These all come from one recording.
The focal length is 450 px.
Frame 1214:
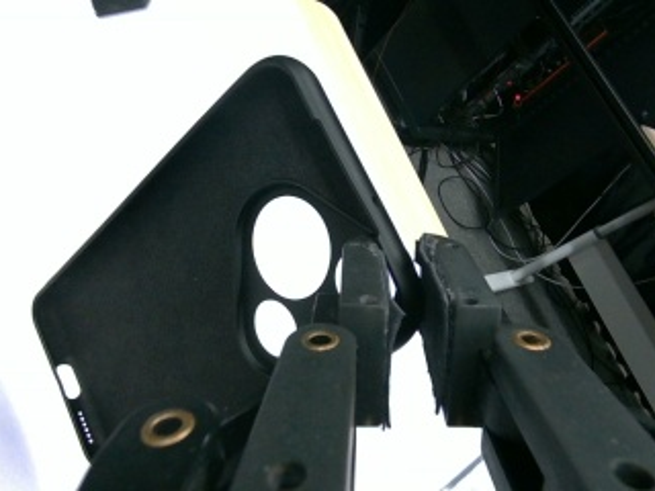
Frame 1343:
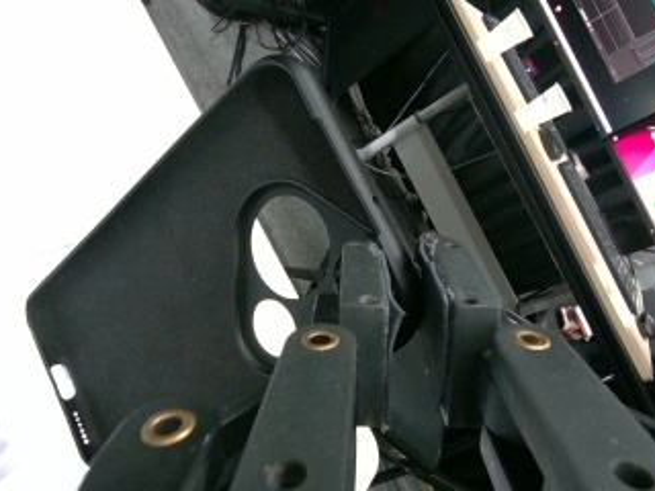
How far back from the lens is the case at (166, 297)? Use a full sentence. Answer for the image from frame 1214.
From the lens, the case at (166, 297) is about 13.8 cm away.
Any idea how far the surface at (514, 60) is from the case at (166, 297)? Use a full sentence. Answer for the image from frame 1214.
The surface at (514, 60) and the case at (166, 297) are 192.1 cm apart.
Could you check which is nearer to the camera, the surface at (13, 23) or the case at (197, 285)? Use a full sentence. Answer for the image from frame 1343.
From the camera's viewpoint, the closer of the surface at (13, 23) and the case at (197, 285) is the case at (197, 285).
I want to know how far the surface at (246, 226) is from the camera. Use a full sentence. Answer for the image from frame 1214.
The depth of the surface at (246, 226) is 11.0 cm.
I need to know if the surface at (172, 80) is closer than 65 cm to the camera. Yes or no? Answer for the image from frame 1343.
Yes.
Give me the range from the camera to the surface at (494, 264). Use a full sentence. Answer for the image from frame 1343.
The camera is separated from the surface at (494, 264) by 155.2 cm.
